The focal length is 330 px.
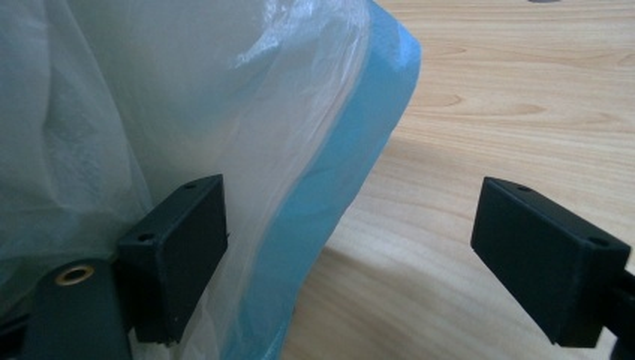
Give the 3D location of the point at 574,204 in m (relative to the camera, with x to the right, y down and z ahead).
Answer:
(0.131, 0.012, 0.164)

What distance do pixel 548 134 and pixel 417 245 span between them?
108 mm

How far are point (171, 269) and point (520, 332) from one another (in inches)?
5.66

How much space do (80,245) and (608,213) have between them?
0.700ft

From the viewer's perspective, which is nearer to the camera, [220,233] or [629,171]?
[220,233]

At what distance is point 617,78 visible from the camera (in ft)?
0.671

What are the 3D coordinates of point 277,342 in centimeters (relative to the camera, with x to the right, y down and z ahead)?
(-1.8, 7.7, 15.5)

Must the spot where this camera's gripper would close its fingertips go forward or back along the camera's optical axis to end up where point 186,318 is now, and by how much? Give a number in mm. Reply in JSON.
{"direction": "back", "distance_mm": 38}

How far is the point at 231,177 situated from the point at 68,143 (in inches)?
1.97

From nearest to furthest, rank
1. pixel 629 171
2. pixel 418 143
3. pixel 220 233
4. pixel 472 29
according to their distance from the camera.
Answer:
pixel 220 233
pixel 629 171
pixel 418 143
pixel 472 29

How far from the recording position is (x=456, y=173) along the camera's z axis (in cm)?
19.6

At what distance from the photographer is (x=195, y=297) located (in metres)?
0.079

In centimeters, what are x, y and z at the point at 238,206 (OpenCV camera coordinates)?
(-2.8, 0.9, 11.7)

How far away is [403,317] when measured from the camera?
0.155 metres

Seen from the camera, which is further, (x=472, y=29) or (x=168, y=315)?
(x=472, y=29)

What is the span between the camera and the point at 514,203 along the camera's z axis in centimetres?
8.3

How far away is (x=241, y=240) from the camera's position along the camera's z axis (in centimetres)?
11.9

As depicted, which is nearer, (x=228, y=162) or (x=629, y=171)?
(x=228, y=162)

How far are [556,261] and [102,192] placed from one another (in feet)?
0.346

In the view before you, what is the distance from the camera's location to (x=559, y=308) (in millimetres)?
69

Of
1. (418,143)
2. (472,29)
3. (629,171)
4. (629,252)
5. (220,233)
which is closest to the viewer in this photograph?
(629,252)

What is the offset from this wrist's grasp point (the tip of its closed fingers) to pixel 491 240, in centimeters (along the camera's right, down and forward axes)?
(4.1, 0.9, -2.0)

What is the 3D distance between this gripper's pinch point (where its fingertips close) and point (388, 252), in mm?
79

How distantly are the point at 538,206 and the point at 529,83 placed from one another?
19.0cm

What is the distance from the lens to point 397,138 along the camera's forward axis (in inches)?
9.02

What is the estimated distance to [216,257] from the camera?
0.093m

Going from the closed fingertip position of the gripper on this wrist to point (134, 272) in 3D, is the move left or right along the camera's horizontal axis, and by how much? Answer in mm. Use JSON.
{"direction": "left", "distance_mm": 45}
